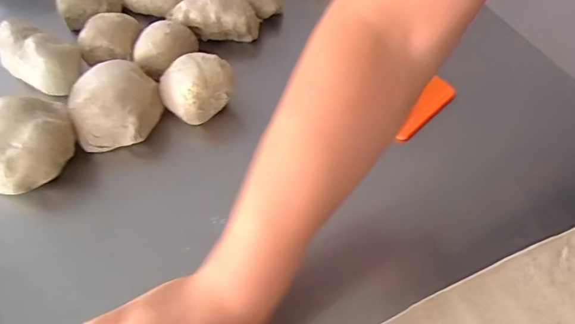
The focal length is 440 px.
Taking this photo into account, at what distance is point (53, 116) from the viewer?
1.678 feet

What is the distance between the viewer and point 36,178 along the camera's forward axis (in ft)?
1.597

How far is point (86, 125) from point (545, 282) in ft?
1.650

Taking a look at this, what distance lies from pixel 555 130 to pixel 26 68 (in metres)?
0.689

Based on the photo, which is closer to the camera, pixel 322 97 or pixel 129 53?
pixel 322 97

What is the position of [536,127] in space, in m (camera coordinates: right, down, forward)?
(0.325, -0.045, 0.579)

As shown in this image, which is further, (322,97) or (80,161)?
(80,161)

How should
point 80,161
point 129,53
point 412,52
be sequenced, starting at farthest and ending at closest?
point 129,53 > point 80,161 > point 412,52

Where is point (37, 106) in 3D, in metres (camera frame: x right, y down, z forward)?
(-0.287, -0.063, 0.510)

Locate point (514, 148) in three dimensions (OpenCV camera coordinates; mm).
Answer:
(302, -18, 590)

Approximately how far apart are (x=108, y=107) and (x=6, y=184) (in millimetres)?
135

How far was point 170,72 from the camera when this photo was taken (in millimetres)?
536

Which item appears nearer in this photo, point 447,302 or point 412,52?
point 412,52

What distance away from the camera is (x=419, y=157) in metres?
0.609

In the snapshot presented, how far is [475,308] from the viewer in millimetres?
397

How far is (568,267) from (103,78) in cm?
52.7

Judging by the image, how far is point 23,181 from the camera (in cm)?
48.3

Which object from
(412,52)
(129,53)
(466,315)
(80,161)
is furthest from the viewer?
(129,53)

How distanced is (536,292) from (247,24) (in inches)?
18.43

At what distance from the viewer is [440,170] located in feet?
2.002

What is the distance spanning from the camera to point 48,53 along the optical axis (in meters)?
0.579

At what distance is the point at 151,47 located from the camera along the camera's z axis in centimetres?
57.7

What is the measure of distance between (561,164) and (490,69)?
0.499 ft
